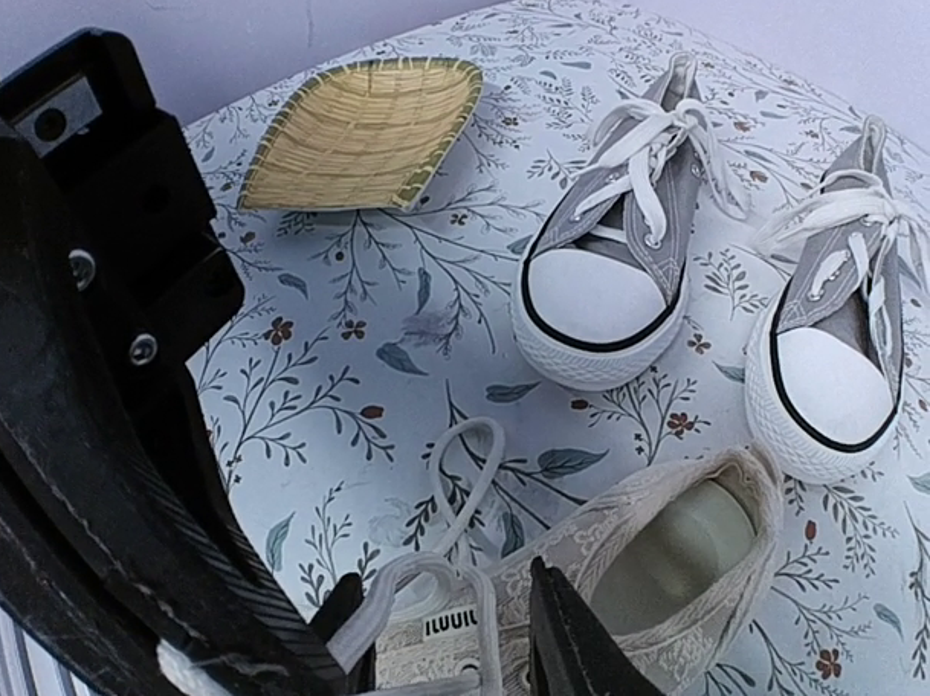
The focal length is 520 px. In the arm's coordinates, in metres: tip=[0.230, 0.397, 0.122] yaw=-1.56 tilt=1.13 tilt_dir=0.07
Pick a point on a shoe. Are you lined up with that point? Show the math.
Shoe: at (602, 287)
Going straight down, the gripper lands at: (473, 620)
Gap right in the picture ≈ 0.062 m
Gap up in the picture ≈ 0.137 m
Picture right, in the arm's axes = (cos(yaw), sin(yaw)) = (cos(-1.56), sin(-1.56)) = (0.011, -1.000)
Picture up, in the arm's axes = (-sin(yaw), cos(yaw)) = (1.000, 0.011)
Move = gap right × picture right + gap up × picture up = 0.062 × (0.011, -1.000) + 0.137 × (1.000, 0.011) = (0.138, -0.060) m
Target = tip + move = (0.230, 0.397) + (0.138, -0.060) = (0.368, 0.337) m
Distance to move = √(0.138² + (-0.060)²) = 0.150 m
Lined up (within 0.02 m)? 0.150 ≥ 0.02, so no
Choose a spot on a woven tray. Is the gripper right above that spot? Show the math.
Woven tray: at (361, 138)
Going straight down, the gripper lands at: (473, 620)
Gap right in the picture ≈ -0.077 m
Gap up in the picture ≈ 0.355 m
Picture right, in the arm's axes = (cos(yaw), sin(yaw)) = (cos(-1.56), sin(-1.56)) = (0.011, -1.000)
Picture up, in the arm's axes = (-sin(yaw), cos(yaw)) = (1.000, 0.011)
Move = gap right × picture right + gap up × picture up = -0.077 × (0.011, -1.000) + 0.355 × (1.000, 0.011) = (0.354, 0.081) m
Target = tip + move = (0.230, 0.397) + (0.354, 0.081) = (0.584, 0.478) m
Distance to move = √(0.354² + 0.081²) = 0.363 m
Lined up (within 0.02 m)? 0.363 ≥ 0.02, so no
